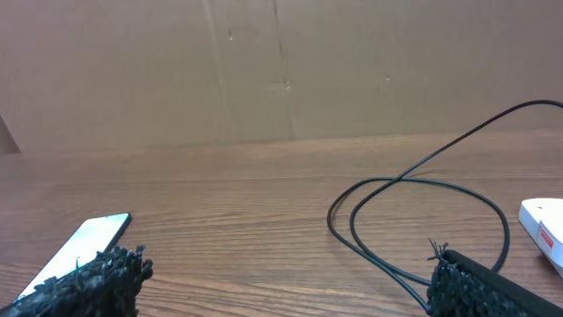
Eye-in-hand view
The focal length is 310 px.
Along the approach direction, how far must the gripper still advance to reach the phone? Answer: 10.1 inches
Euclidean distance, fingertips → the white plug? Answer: 12.1 inches
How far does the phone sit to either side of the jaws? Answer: 10.7 inches left
